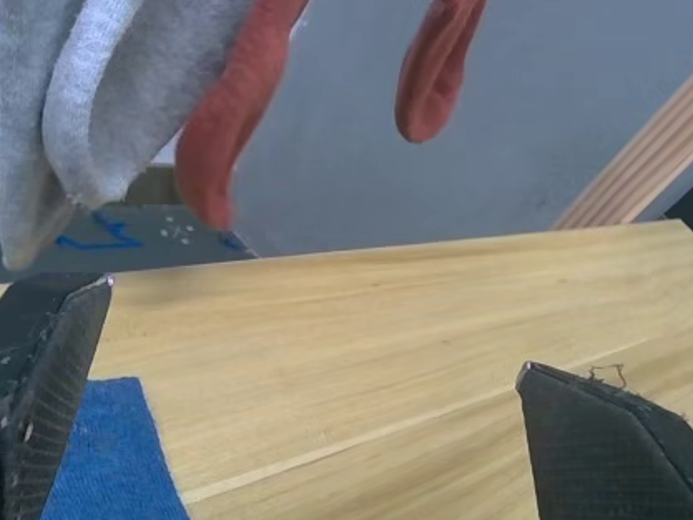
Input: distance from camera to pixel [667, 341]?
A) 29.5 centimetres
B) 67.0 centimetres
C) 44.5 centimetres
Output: C
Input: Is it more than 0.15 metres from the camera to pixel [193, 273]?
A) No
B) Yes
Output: B
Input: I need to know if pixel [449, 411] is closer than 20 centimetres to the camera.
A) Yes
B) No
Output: B
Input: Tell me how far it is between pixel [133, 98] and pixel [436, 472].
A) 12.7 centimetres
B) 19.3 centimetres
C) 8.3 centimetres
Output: B
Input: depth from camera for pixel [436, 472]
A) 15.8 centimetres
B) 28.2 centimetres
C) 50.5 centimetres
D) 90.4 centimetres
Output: B
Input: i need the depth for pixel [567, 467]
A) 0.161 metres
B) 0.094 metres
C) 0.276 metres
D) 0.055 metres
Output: B
